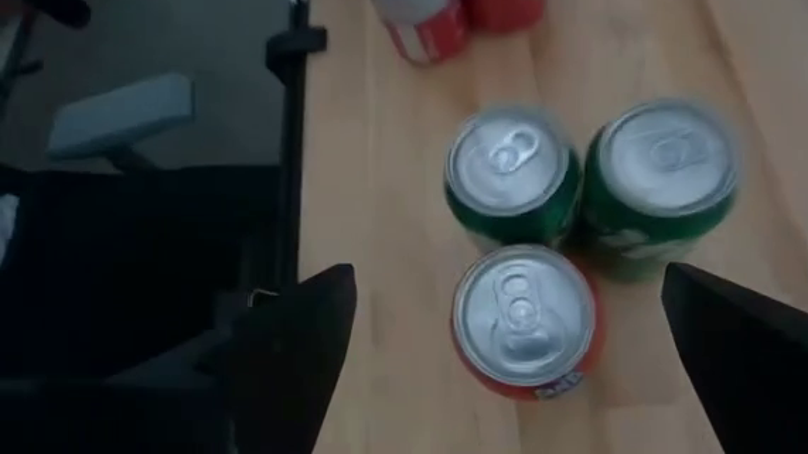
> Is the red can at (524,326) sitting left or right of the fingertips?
For the red can at (524,326), it's right.
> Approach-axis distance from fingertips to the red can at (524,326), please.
About 5.9 centimeters, forward only.
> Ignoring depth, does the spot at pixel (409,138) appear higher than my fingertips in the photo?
Yes.
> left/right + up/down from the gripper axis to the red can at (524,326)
It's 1.6 centimeters right and 5.5 centimeters down.
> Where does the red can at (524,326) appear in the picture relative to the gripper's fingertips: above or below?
In the picture, the red can at (524,326) is below the gripper's fingertips.
